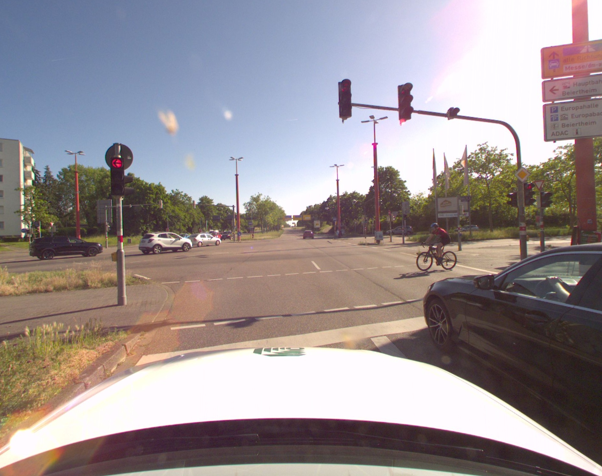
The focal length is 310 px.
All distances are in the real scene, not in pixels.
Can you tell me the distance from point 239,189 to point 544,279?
46.7 metres

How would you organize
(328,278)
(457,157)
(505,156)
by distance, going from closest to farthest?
(328,278)
(505,156)
(457,157)

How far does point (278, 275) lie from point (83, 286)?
6.06 meters

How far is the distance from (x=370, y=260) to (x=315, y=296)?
28.4ft

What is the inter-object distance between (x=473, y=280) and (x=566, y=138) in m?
10.1

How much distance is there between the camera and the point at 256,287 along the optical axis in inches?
341

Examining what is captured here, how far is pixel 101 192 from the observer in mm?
72615

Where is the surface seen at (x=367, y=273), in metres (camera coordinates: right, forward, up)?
(2.30, 11.41, -1.22)

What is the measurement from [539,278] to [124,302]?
706 centimetres

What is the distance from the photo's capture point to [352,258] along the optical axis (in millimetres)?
16811

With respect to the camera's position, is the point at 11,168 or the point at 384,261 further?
the point at 11,168

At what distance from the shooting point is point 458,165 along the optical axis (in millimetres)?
39934

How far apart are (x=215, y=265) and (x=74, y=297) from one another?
22.1 ft

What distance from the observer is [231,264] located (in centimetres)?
1454

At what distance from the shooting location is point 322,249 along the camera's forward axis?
23846 millimetres

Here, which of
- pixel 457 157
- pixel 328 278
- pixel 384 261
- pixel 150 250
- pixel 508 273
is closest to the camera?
pixel 508 273

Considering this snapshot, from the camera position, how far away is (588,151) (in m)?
29.0

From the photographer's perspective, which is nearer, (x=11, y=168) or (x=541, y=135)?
(x=541, y=135)

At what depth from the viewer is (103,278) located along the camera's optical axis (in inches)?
366

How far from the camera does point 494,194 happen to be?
39.0 metres

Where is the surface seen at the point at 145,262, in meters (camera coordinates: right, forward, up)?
(-8.23, 15.88, -1.28)

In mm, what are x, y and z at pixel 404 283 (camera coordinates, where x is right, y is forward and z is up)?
(2870, 9187, -1255)

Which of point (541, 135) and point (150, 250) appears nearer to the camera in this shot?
point (541, 135)
